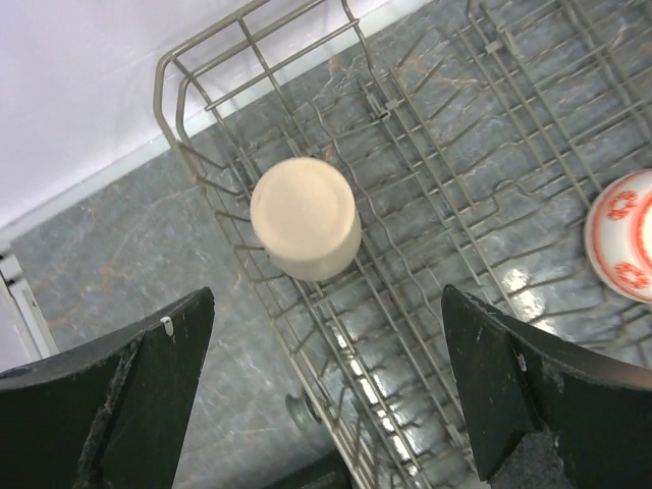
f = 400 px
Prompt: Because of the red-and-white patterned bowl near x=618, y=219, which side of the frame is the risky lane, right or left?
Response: right

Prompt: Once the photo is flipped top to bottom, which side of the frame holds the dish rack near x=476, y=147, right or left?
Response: right

